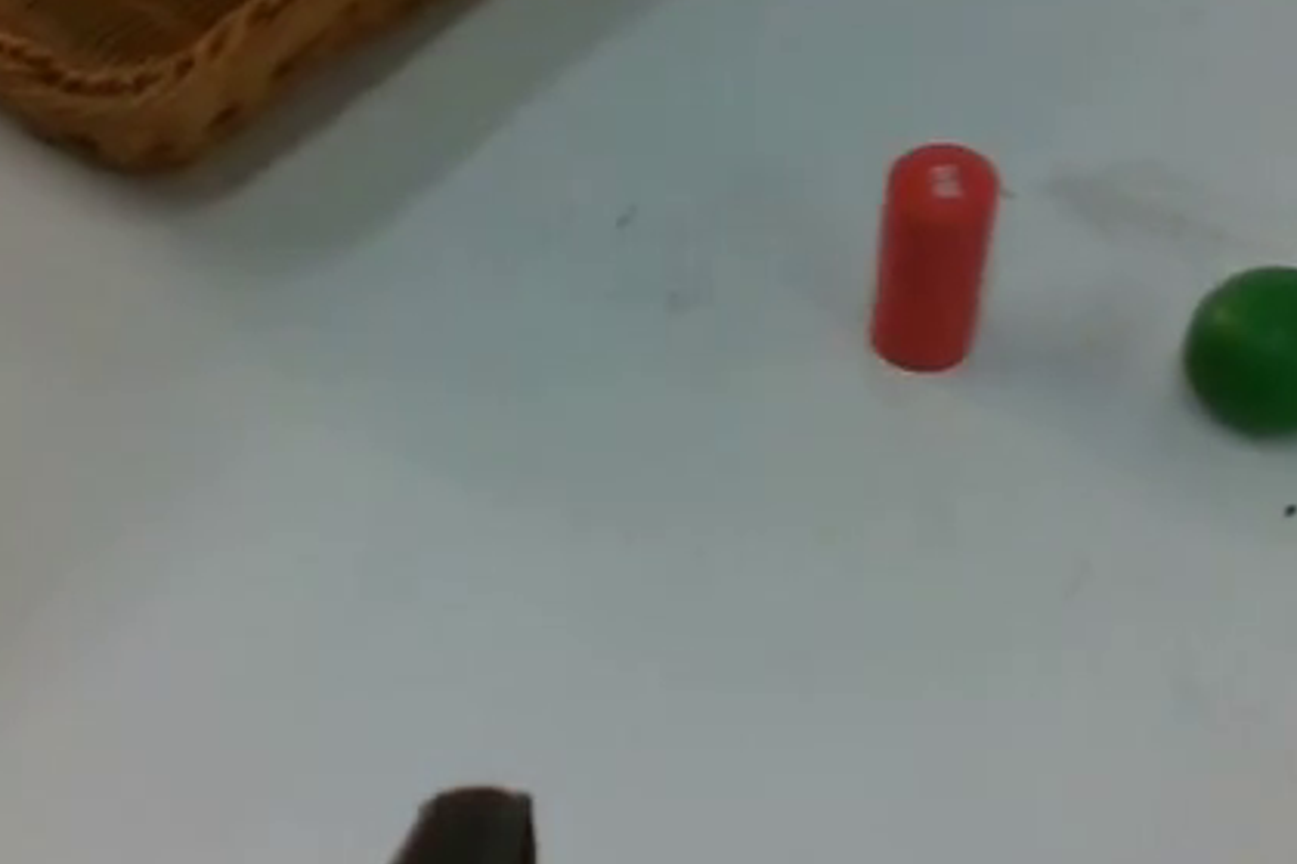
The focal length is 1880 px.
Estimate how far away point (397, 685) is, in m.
0.454
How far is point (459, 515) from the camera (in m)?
0.487
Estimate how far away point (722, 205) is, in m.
0.558
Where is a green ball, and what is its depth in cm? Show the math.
Location: (1273, 354)
Edges: (1275, 267), (1275, 435)
Size in pixels = 435 − 267 = 168 px
Physical size ≈ 4.3 cm
Depth = focal length × physical size / size in pixels = 1880 × 4.3 / 168 = 48.1 cm
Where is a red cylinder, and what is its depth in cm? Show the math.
Location: (942, 190)
Edges: (880, 250), (981, 265)
Size in pixels = √((981 − 880)² + (265 − 250)²) = 102 px
Physical size ≈ 2.6 cm
Depth = focal length × physical size / size in pixels = 1880 × 2.6 / 102 = 47.9 cm
